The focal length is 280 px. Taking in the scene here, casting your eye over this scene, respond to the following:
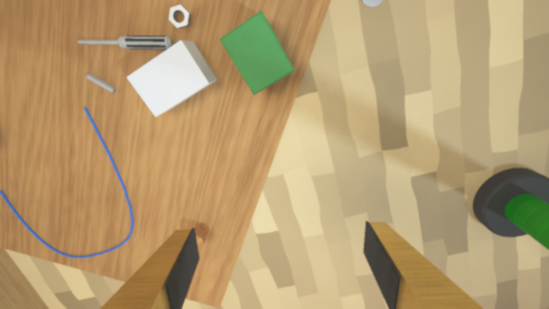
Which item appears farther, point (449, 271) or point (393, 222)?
point (449, 271)

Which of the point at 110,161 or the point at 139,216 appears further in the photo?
the point at 139,216

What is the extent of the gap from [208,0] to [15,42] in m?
0.23

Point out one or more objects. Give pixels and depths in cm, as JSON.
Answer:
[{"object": "cylinder", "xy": [201, 233], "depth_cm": 36.8}, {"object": "screwdriver", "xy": [135, 42], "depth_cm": 29.7}, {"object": "nut", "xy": [173, 16], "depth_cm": 29.1}, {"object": "block", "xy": [171, 77], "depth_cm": 28.4}]

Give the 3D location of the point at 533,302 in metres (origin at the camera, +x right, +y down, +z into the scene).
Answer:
(0.389, 0.222, 0.419)

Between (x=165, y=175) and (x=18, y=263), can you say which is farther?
(x=18, y=263)

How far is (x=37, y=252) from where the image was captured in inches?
16.45

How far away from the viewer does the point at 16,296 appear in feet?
5.28

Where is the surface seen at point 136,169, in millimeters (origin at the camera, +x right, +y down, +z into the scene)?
(-179, 20, 364)

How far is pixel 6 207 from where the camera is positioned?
1.284ft

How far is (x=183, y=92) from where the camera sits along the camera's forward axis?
28.9 centimetres

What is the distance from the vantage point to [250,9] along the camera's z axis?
0.29 m

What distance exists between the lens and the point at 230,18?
0.30 m

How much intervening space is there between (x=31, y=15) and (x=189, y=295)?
41.6cm

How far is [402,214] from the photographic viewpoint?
1.228ft

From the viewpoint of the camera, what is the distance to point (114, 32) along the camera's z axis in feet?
1.00

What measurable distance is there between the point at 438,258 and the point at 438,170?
140mm

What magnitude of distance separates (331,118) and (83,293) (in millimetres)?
470
